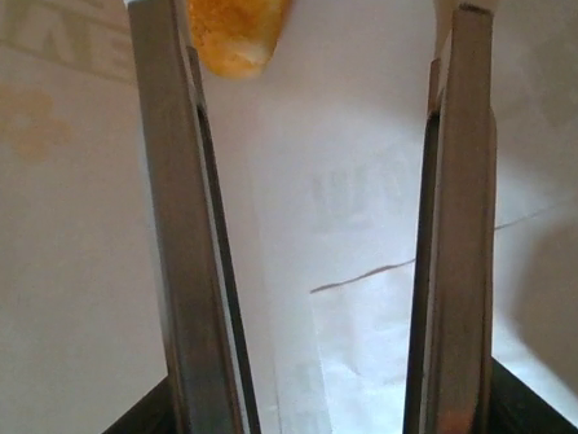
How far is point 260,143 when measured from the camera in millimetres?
248

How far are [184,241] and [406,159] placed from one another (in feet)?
0.41

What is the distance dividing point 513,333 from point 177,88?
14.7 cm

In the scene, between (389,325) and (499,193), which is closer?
(499,193)

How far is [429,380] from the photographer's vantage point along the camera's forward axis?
0.08m

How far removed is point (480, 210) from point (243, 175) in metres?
0.20

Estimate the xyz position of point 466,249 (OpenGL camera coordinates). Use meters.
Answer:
(0.028, -0.005, -0.077)

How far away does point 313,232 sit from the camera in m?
0.24

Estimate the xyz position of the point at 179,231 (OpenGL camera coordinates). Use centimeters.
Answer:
(-1.7, -0.2, -7.9)

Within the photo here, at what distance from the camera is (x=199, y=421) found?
0.248 feet

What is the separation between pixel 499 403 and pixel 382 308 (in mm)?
143

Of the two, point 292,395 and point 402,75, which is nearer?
point 402,75

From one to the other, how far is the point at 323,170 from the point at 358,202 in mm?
22

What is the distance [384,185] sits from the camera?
0.651ft

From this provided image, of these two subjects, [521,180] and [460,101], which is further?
[521,180]

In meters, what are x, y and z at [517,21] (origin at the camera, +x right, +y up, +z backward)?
(0.068, 0.058, -0.144)

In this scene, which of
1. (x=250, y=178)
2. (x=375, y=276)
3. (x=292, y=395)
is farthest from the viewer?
(x=292, y=395)

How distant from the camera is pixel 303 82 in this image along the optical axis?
0.21 meters

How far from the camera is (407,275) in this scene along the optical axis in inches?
7.95

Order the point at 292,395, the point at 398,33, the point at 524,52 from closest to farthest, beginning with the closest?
1. the point at 524,52
2. the point at 398,33
3. the point at 292,395

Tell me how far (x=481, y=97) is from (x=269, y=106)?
0.16m

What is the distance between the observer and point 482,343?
76 millimetres

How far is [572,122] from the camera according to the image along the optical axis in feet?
0.46
